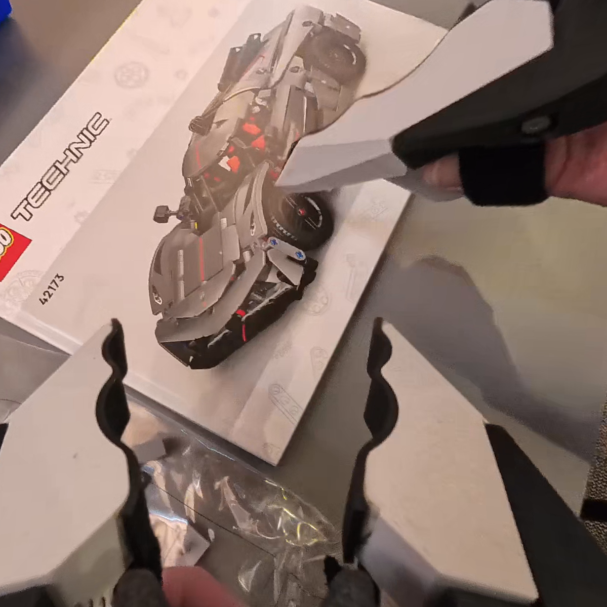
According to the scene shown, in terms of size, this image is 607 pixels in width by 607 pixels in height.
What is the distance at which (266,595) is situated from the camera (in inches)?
5.86

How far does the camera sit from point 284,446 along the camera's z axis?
174mm

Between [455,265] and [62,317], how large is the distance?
0.199m

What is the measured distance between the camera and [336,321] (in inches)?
7.90

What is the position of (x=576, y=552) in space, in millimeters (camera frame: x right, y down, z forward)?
(42, 39, 64)

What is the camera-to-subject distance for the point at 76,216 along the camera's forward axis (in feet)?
0.657

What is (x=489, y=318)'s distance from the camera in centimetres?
22.2

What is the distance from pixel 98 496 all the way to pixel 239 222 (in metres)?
0.166

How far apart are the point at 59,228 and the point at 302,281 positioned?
12.4cm

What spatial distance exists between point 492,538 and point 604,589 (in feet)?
0.048

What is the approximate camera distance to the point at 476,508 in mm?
70

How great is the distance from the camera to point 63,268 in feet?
0.619

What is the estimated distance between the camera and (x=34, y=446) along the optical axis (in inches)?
2.82

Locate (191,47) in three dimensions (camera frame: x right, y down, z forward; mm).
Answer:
(-68, -145, 255)

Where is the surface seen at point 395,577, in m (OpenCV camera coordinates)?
(0.015, 0.045, 0.063)

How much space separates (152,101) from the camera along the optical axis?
0.773 ft

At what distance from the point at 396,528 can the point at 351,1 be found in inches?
12.30
